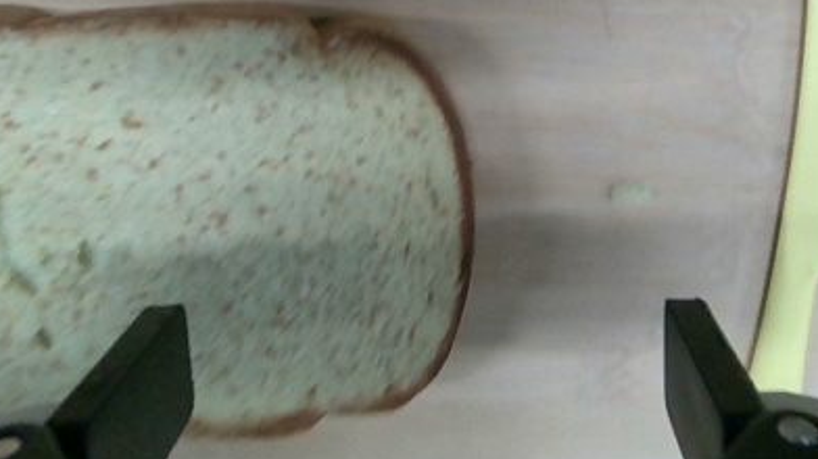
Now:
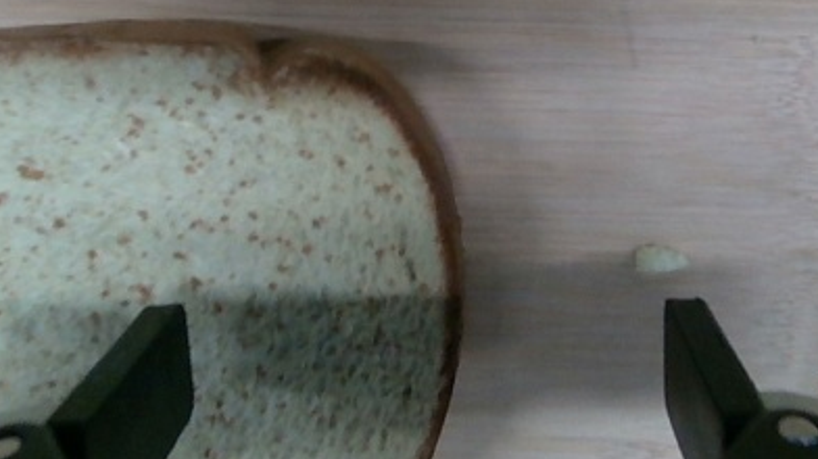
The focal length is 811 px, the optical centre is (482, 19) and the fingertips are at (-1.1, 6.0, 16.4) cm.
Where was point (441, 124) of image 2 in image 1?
[456, 83]
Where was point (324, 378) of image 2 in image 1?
[364, 287]
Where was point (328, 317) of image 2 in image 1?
[367, 238]
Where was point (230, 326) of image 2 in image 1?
[289, 246]
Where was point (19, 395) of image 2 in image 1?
[116, 305]
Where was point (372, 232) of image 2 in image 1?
[403, 168]
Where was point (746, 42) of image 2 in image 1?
[697, 17]
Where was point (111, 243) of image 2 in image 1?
[195, 179]
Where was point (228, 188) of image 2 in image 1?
[290, 134]
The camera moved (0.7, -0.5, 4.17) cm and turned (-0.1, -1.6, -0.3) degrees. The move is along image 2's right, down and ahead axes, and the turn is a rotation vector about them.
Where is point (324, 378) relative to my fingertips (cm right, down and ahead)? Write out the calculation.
Same point in image 1: (364, 287)
Lens distortion: small
Without the rotation = (364, 287) rotated by (0.1, 1.6, 0.3) degrees = (386, 284)
Shift in y = 284 − 378 = -94 px
Pixels from centre = 284 − 19 = 265 px
Depth = (focal length × move down − pixels from centre × move ahead) ÷ shift = (811 × (-0.5) − 265 × 4.17) ÷ (-94) = (-405.5 − 1105.05) ÷ (-94) = -1510.55 ÷ (-94) = 16.1 cm
Right of the camera = (x − centre x) × depth ÷ focal length = (324 − 482) × 16.1 ÷ 811 = -3.1 cm
Down from the camera = (y − centre y) × depth ÷ focal length = (378 − 19) × 16.1 ÷ 811 = 7.1 cm
Offset = (right, down, depth) − fingertips = (-3.1, 7.1, 16.1) − (-1.1, 6.0, 16.4) = (-2.0, 1.1, -0.3) cm
If I closed now, would that point be between the fingertips? maybe
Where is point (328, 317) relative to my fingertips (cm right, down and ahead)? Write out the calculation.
Same point in image 1: (367, 238)
Lens distortion: small
Without the rotation = (367, 238) rotated by (0.1, 1.6, 0.3) degrees = (389, 235)
Shift in y = 235 − 317 = -82 px
Pixels from centre = 235 − 19 = 216 px
Depth = (focal length × move down − pixels from centre × move ahead) ÷ shift = (811 × (-0.5) − 216 × 4.17) ÷ (-82) = (-405.5 − 900.72) ÷ (-82) = -1306.22 ÷ (-82) = 15.9 cm
Right of the camera = (x − centre x) × depth ÷ focal length = (328 − 482) × 15.9 ÷ 811 = -3.0 cm
Down from the camera = (y − centre y) × depth ÷ focal length = (317 − 19) × 15.9 ÷ 811 = 5.8 cm
Offset = (right, down, depth) − fingertips = (-3.0, 5.8, 15.9) − (-1.1, 6.0, 16.4) = (-1.9, -0.2, -0.5) cm
If I closed now, would that point be between the fingertips? yes
